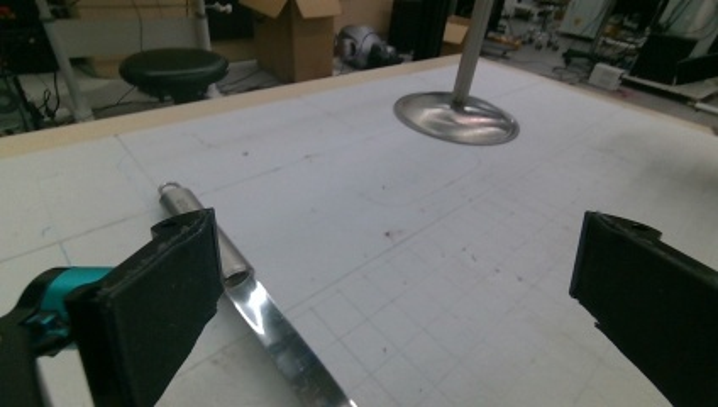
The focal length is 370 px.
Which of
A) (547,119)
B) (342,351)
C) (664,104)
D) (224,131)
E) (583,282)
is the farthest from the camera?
(664,104)

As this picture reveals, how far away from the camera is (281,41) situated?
2146 millimetres

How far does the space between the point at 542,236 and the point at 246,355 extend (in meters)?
0.217

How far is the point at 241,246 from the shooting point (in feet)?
0.766

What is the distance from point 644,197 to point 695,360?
0.334 metres

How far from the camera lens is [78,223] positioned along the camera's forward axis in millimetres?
237

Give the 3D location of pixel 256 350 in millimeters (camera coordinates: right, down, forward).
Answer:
(-50, 71, 177)

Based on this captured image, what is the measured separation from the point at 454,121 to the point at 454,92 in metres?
0.039

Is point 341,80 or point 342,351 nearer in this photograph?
point 342,351

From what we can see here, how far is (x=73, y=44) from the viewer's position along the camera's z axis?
1.495m

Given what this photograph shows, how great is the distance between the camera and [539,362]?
0.186 m

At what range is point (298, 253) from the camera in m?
0.233

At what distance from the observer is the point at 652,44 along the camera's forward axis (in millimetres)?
2836

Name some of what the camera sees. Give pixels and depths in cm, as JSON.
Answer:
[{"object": "handle", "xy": [232, 262], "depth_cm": 19.9}]

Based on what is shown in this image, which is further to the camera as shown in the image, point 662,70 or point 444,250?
point 662,70

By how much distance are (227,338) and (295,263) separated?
0.060m

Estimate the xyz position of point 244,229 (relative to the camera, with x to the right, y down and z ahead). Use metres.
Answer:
(-0.077, 0.017, 0.246)

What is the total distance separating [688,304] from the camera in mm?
64
